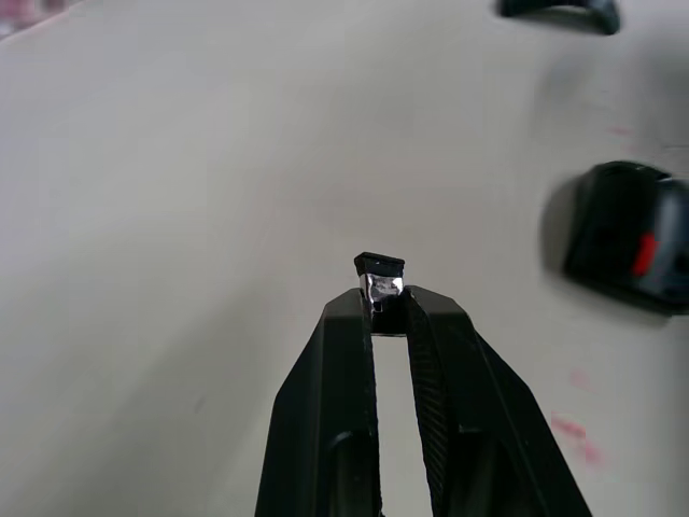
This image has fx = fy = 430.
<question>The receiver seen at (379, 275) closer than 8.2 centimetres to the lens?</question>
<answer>No</answer>
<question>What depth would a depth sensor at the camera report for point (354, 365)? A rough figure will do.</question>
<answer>7 centimetres</answer>
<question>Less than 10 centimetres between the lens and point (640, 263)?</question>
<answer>No</answer>
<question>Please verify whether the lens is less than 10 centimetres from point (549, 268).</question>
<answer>No</answer>
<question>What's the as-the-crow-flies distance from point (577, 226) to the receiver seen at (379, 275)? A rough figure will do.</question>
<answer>16 centimetres</answer>
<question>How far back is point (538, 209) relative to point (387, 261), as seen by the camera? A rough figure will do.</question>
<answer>14 centimetres</answer>
